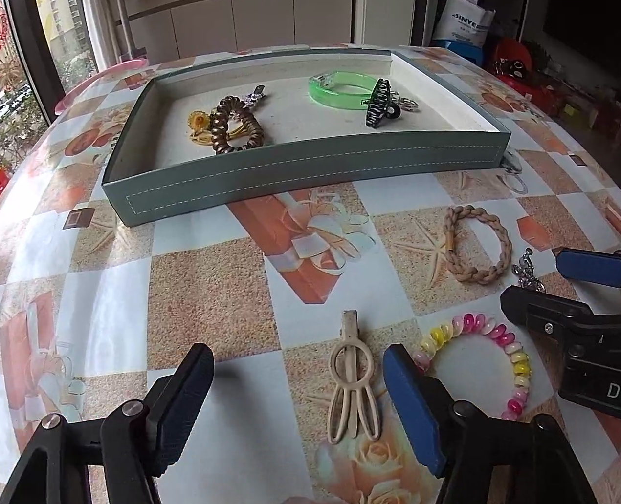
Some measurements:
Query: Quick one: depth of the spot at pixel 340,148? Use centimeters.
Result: 16.7
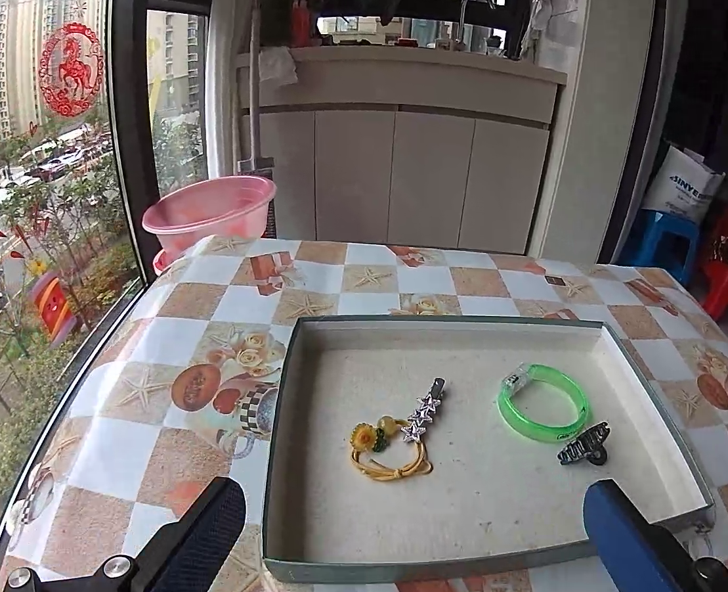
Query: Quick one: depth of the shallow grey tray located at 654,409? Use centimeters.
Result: 25.4
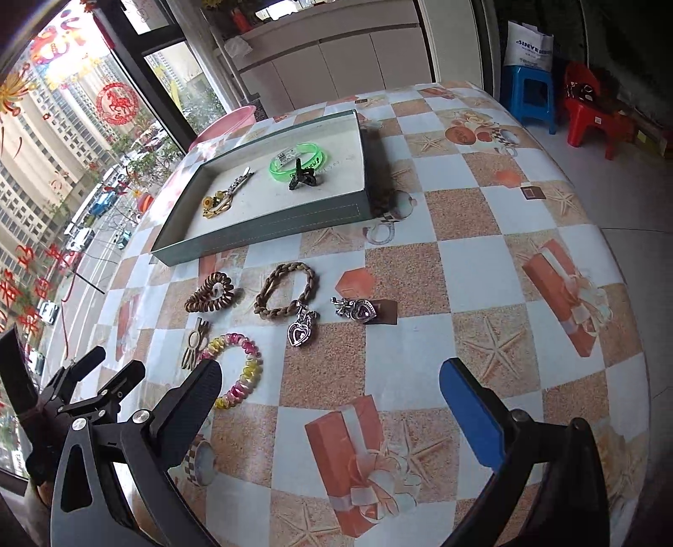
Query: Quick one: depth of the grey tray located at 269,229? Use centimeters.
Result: 25.5
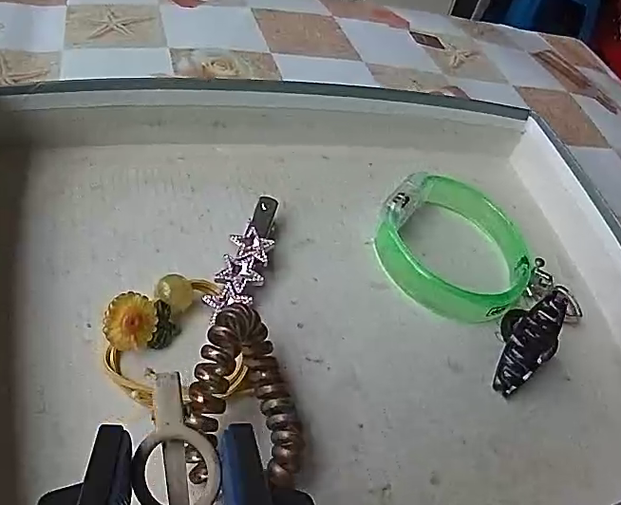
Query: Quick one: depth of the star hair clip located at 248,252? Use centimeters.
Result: 21.7
